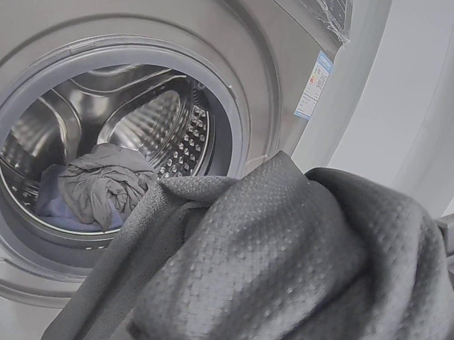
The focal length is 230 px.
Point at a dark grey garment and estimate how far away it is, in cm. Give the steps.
Location: (114, 174)
Opposite edges: (71, 211), (142, 155)
Apparent span = sqrt((142 - 71)^2 + (211 - 155)^2) = 90 px
True span: about 16.5 cm
Distance from the camera = focal length * true span / apparent span = 230 * 16.5 / 90 = 42.2 cm
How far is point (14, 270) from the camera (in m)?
0.203
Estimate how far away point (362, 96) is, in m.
2.028
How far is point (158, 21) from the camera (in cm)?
18.1
